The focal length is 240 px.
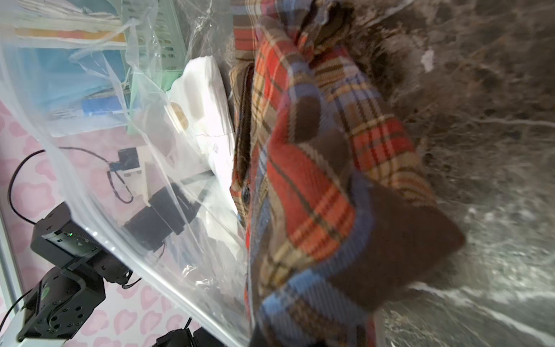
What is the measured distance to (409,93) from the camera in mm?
148

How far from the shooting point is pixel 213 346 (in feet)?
1.84

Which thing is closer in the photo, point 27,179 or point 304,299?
point 304,299

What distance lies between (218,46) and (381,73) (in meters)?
0.25

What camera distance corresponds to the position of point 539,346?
128 millimetres

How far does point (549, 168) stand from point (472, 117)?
0.123ft

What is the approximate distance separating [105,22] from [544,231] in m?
0.53

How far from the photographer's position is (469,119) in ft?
0.42

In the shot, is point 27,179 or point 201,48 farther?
point 27,179

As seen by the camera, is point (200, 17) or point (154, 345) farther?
point (154, 345)

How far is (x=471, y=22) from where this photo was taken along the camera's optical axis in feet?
0.38

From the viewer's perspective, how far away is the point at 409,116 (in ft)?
0.50

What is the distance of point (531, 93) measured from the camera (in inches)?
4.16

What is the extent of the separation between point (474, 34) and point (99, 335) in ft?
3.33

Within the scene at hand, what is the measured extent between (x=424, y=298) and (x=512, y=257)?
66mm

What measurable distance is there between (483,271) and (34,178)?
94.0 cm

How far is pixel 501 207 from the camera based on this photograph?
0.413ft

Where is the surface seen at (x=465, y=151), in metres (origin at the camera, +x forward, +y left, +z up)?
(0.132, -0.106, 0.012)

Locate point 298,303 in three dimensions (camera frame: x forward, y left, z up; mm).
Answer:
(67, -6, -32)

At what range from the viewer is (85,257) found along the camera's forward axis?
0.34 meters

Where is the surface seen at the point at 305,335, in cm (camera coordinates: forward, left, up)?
(6.7, -0.8, -4.0)

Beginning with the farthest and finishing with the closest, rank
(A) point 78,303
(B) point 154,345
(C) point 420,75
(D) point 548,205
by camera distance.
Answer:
(B) point 154,345, (A) point 78,303, (C) point 420,75, (D) point 548,205

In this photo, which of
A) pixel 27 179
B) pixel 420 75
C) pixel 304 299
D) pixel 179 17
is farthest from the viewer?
pixel 27 179
